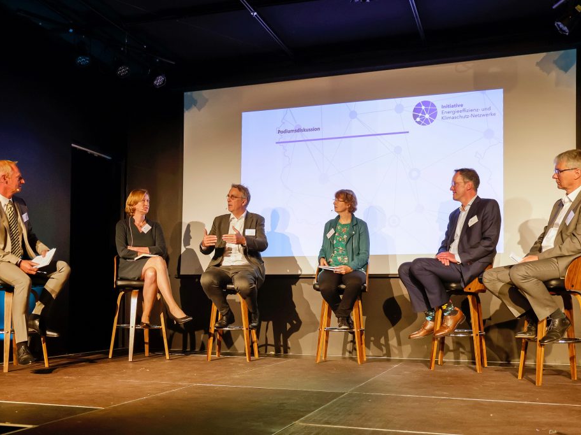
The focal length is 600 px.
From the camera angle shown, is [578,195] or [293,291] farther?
[293,291]

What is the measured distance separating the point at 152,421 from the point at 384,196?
333cm

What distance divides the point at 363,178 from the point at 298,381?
7.50 ft

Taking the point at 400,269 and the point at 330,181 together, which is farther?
the point at 330,181

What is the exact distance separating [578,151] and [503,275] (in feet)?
2.96

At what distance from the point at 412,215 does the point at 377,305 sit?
0.85 m

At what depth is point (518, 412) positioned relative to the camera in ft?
8.83

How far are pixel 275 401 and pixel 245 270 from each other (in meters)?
2.02

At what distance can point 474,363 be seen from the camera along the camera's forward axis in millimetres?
4784

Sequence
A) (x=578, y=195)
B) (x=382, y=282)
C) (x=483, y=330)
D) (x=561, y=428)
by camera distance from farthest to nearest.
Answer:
(x=382, y=282)
(x=483, y=330)
(x=578, y=195)
(x=561, y=428)

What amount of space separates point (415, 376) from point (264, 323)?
2010 millimetres

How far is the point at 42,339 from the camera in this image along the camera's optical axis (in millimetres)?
4174

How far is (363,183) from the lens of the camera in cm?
539

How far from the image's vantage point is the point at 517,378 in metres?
3.79

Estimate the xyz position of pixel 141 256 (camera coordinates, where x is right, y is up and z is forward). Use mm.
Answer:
(-1256, -327, 5039)

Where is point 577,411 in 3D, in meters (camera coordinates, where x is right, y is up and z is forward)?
(1.31, -0.89, 2.73)

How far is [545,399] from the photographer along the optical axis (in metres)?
3.05

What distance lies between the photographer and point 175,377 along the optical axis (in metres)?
3.83

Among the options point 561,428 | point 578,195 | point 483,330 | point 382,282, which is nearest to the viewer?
point 561,428

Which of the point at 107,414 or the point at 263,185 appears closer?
the point at 107,414

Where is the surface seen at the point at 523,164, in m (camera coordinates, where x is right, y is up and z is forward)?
(1.94, 0.44, 4.95)

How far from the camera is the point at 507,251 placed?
4.91m

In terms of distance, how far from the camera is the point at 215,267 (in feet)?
16.5
